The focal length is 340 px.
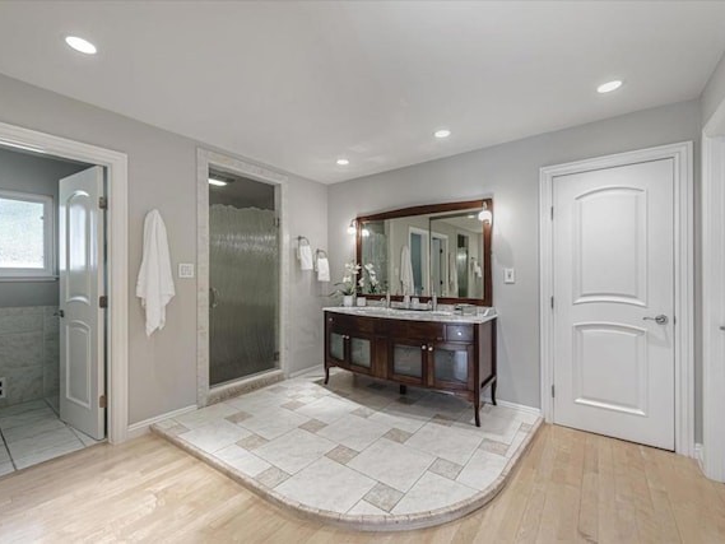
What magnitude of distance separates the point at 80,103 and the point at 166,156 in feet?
2.00

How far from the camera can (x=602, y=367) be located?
263 centimetres

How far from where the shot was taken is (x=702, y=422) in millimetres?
2252

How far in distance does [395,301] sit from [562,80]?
2454mm

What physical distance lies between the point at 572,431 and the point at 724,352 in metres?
1.14

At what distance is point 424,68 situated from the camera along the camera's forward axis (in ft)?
6.46

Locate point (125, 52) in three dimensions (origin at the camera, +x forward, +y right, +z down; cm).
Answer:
(182, -128, -118)

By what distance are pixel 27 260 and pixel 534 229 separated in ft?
15.9

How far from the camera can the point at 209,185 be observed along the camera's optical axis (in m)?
3.22

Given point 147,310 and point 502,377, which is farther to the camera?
point 502,377

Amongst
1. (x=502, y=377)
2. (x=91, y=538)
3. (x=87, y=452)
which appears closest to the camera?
(x=91, y=538)

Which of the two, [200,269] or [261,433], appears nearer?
[261,433]

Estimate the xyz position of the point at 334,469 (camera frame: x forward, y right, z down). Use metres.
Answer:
(2.09, -0.17, 1.22)

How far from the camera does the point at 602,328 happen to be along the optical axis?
262 centimetres

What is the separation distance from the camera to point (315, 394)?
339 cm

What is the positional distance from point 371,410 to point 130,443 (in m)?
1.86

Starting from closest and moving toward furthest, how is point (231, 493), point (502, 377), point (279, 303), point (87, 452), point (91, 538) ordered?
1. point (91, 538)
2. point (231, 493)
3. point (87, 452)
4. point (502, 377)
5. point (279, 303)

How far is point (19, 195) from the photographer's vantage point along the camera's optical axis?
3.30m

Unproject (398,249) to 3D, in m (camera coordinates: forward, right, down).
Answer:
(3.78, 0.40, -0.25)

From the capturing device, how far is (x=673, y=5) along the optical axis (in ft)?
5.03

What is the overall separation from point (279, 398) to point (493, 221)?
2.63 m

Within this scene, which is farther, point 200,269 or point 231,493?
point 200,269

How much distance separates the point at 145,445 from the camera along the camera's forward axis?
2.48 m
